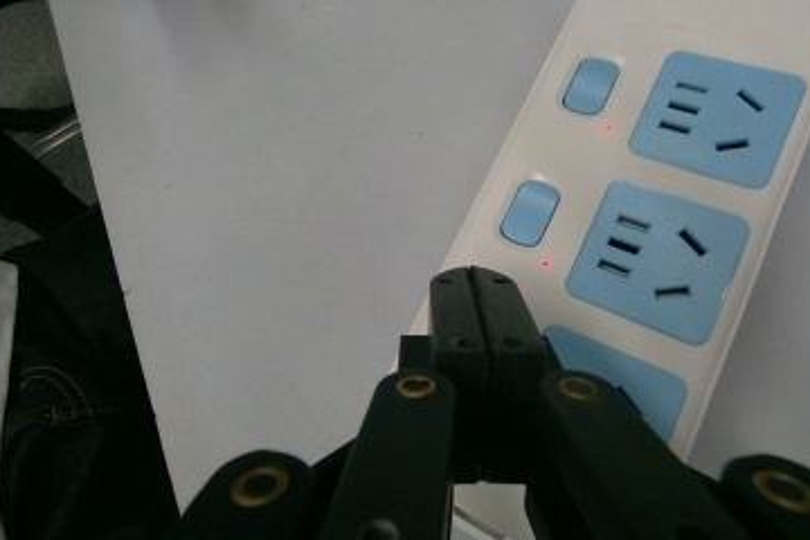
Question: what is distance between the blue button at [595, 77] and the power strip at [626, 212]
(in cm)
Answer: My estimate is 4.2 cm.

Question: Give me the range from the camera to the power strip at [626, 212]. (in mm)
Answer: The camera is 124 mm from the power strip at [626, 212].

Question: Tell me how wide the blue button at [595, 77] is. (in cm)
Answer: Probably around 1.1 cm.

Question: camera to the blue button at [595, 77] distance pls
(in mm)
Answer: The blue button at [595, 77] sits about 138 mm away.

